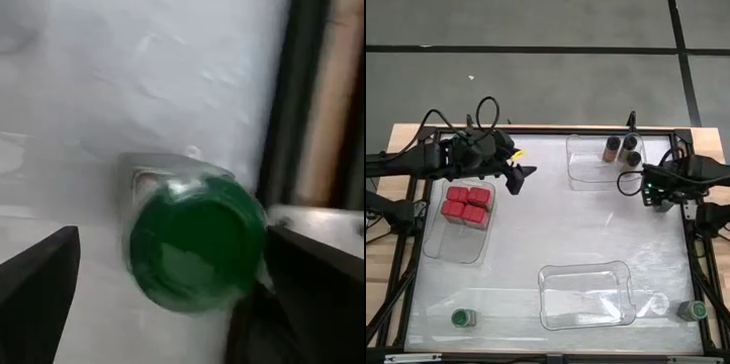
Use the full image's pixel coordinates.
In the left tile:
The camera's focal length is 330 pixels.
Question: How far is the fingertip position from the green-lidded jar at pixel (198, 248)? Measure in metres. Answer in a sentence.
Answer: The green-lidded jar at pixel (198, 248) lies roughly 0.011 metres from the fingertips.

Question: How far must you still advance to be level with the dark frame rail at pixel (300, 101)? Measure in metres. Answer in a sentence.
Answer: In the pointing direction, the distance still to close between the jaws and the dark frame rail at pixel (300, 101) is 0.109 metres.

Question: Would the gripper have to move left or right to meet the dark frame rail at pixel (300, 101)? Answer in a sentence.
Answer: To bring the tool in line with the dark frame rail at pixel (300, 101), nudge it right.

